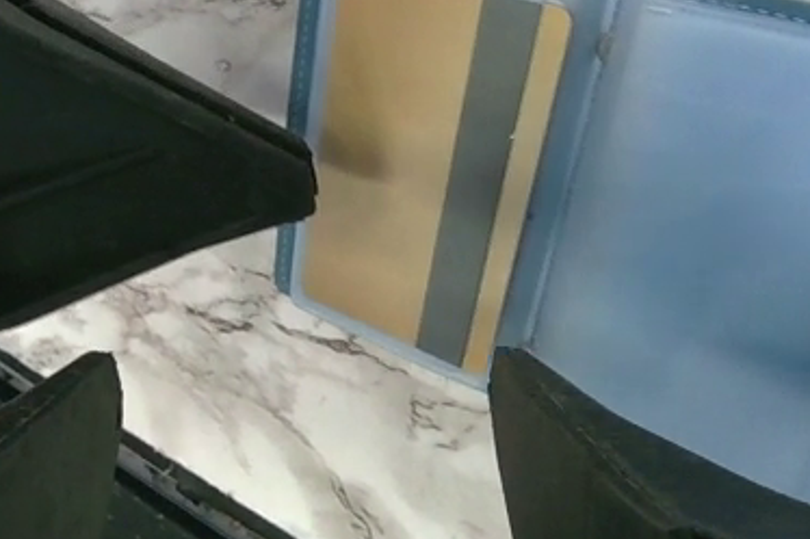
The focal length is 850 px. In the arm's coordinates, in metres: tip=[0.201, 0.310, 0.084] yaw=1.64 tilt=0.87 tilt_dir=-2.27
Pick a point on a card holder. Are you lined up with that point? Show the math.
Card holder: pixel (737, 206)
Going straight down, the gripper lands at: (479, 280)
Offset right in the image ≈ 0.052 m
Offset up in the image ≈ 0.025 m
Image right, in the arm's axes = (cos(yaw), sin(yaw)) = (cos(1.64), sin(1.64)) = (-0.069, 0.998)
Image up, in the arm's axes = (-sin(yaw), cos(yaw)) = (-0.998, -0.069)
Move = offset right · image right + offset up · image up = 0.052 · (-0.069, 0.998) + 0.025 · (-0.998, -0.069) = (-0.029, 0.050) m
Target = tip + move = (0.201, 0.310) + (-0.029, 0.050) = (0.172, 0.360) m
Length of the move = √((-0.029)² + 0.050²) = 0.058 m
Lined up (within 0.02 m)? 0.058 ≥ 0.02, so no
